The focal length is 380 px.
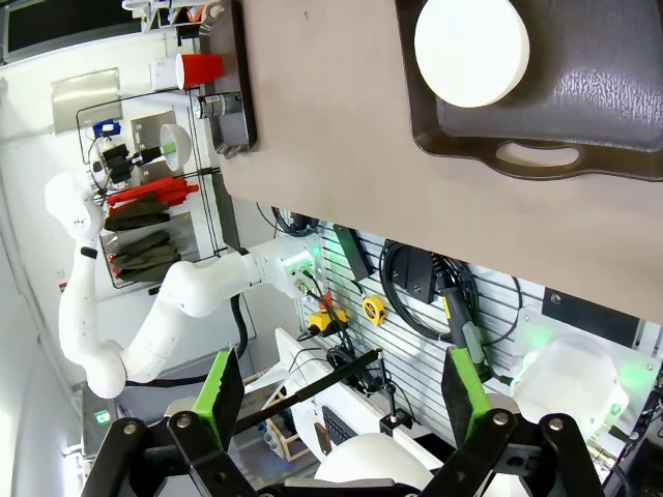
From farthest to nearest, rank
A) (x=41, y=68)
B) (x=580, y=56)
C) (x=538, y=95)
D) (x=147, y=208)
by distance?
(x=147, y=208)
(x=41, y=68)
(x=538, y=95)
(x=580, y=56)

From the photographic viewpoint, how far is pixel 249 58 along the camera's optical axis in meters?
0.715

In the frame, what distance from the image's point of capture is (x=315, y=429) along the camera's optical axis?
131.8cm

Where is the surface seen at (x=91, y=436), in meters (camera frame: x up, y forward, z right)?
(-1.797, 2.887, -2.444)

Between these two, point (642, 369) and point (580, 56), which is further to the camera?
point (642, 369)

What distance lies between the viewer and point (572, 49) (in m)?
0.234

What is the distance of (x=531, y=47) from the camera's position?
0.265 metres

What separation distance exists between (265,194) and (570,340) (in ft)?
2.247

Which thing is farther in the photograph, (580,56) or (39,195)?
(39,195)

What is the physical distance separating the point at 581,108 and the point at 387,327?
26.72 inches

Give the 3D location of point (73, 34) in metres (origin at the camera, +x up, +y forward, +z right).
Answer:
(1.982, 2.338, -2.356)

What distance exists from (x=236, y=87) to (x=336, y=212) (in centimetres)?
44.1

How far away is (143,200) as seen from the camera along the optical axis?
12.316 ft

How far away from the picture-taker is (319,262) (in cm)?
101.6

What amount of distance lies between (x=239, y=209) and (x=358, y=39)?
141.39 inches

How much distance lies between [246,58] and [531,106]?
638 mm

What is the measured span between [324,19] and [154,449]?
0.572 meters

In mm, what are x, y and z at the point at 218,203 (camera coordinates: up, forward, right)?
(595, 4067, -1334)

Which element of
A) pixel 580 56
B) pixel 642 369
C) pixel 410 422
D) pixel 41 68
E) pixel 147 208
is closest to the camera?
pixel 580 56

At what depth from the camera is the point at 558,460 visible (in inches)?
2.87

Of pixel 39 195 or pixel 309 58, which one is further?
pixel 39 195

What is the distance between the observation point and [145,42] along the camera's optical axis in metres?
2.928

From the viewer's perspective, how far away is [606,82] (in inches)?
8.71
